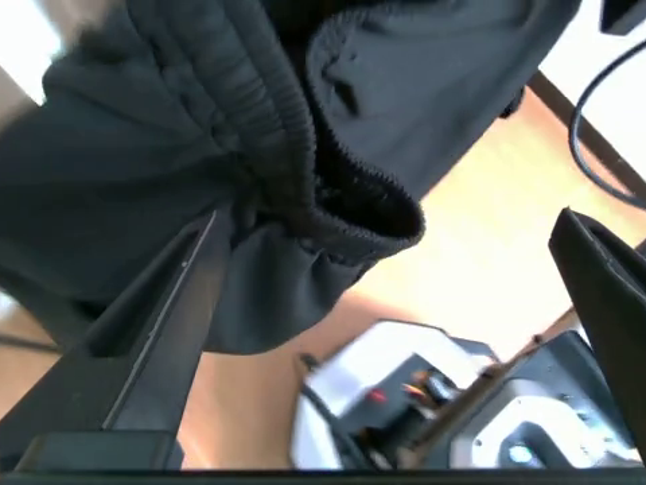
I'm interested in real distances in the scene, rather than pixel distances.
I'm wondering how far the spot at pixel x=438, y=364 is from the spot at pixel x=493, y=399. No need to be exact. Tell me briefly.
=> ~23 inches
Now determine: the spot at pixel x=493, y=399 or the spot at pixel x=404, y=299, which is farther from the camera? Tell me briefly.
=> It would be the spot at pixel x=404, y=299.
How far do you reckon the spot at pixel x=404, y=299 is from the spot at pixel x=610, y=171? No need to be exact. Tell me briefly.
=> I get 37 inches.
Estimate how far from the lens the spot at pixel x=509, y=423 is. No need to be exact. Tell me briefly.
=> Maybe 17 inches.
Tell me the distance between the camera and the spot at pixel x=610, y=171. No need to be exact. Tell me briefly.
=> Looks like 60 inches.
